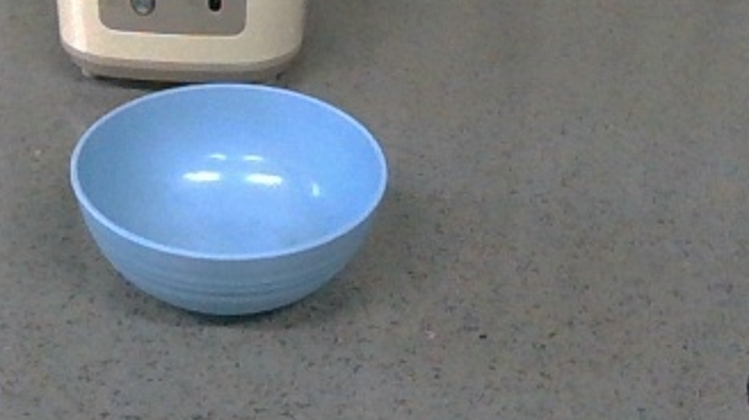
Give the along-axis distance from the fingertip plane to the blue bowl at x=227, y=195. Give it in inches. No need to be exact. Digits only.

12

To center the gripper on the blue bowl at x=227, y=195, go left or right?

left

